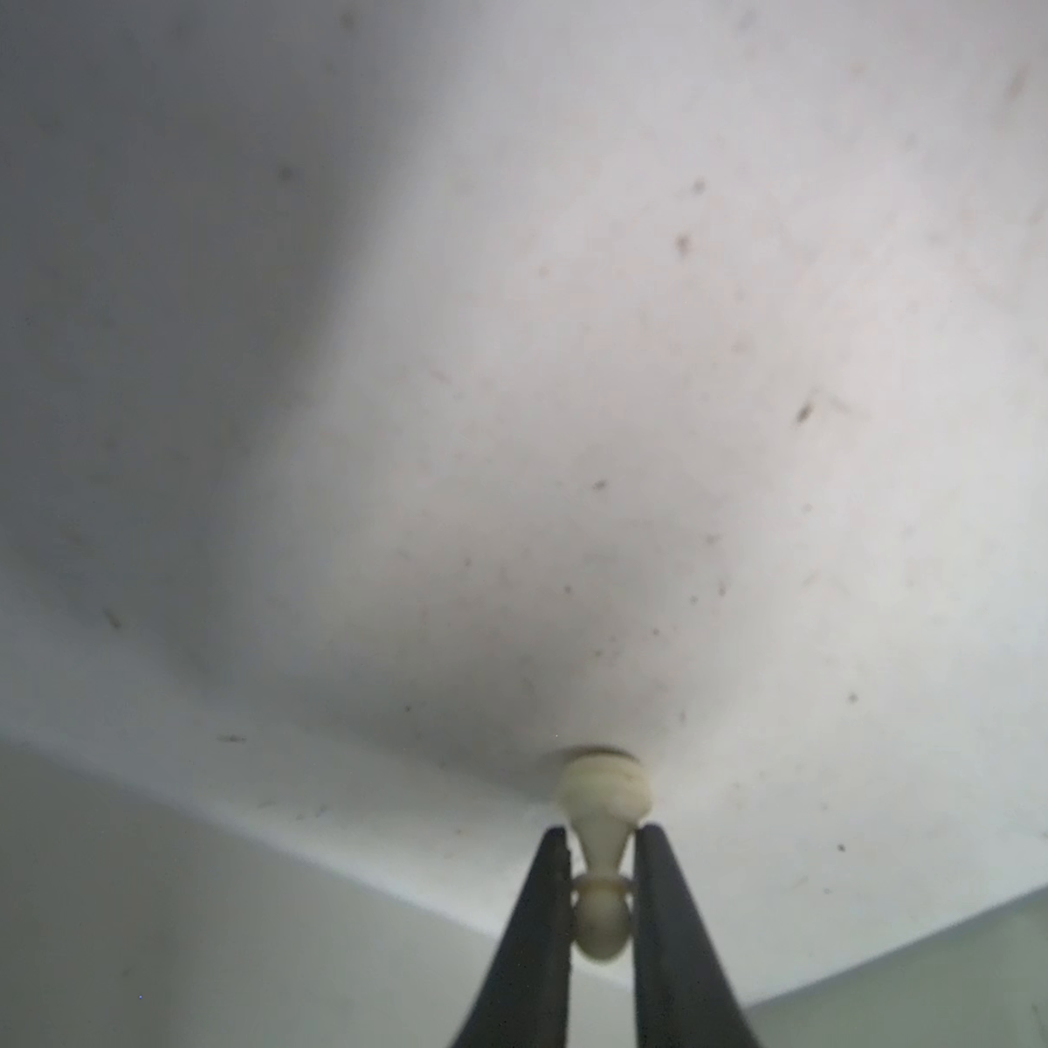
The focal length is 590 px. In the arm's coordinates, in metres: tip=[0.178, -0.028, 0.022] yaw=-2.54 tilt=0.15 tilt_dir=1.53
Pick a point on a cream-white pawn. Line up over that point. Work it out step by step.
Cream-white pawn: pixel (607, 788)
Going straight down, the gripper lands at: (593, 866)
Offset right in the picture ~ 0.002 m
Offset up in the picture ~ 0.010 m
Picture right, in the arm's axes = (cos(yaw), sin(yaw)) = (cos(-2.54), sin(-2.54)) = (-0.824, -0.566)
Picture up, in the arm's axes = (-sin(yaw), cos(yaw)) = (0.566, -0.824)
Move = offset right * picture right + offset up * picture up = 0.002 * (-0.824, -0.566) + 0.010 * (0.566, -0.824) = (0.004, -0.009) m
Target = tip + move = (0.178, -0.028) + (0.004, -0.009) = (0.182, -0.037) m
Length of the move = sqrt(0.004**2 + (-0.009)**2) = 0.010 m
Lined up already (within 0.02 m)? 0.010 < 0.02, so yes
